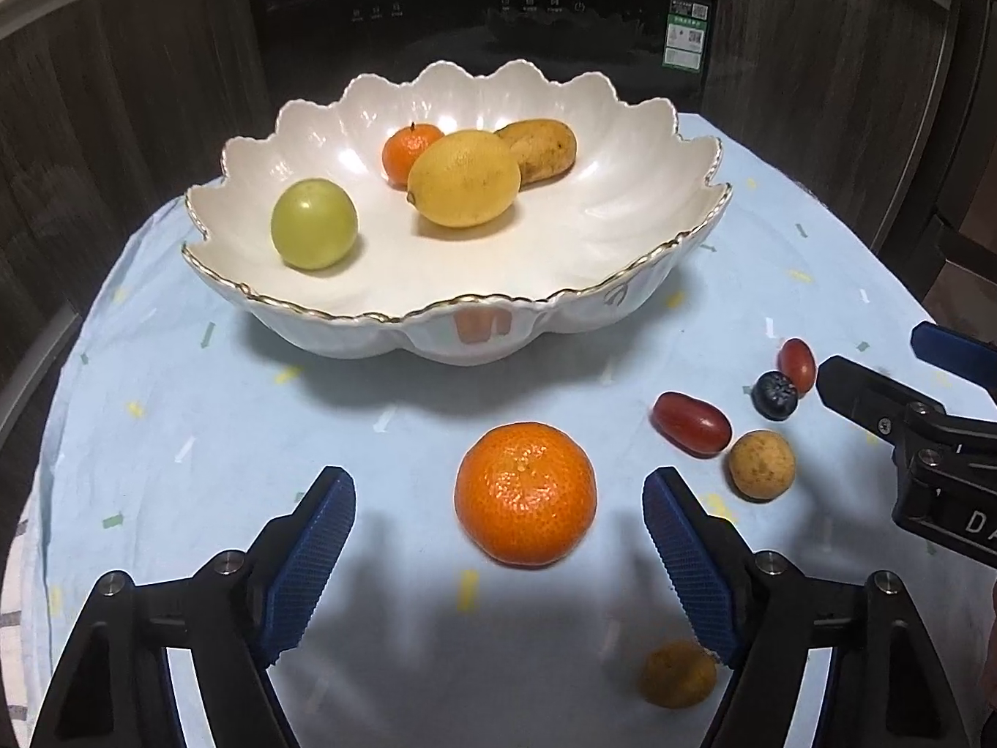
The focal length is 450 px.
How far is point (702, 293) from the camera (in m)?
0.222
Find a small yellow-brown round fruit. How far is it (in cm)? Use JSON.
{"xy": [761, 462], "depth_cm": 13.8}
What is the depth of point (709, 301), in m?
0.219
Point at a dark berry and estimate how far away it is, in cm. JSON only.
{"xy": [774, 396], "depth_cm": 16.6}
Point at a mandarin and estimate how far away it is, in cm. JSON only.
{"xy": [525, 488], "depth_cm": 12.4}
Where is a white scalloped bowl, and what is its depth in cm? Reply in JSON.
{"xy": [586, 244], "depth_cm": 24.1}
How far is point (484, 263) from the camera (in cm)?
23.0
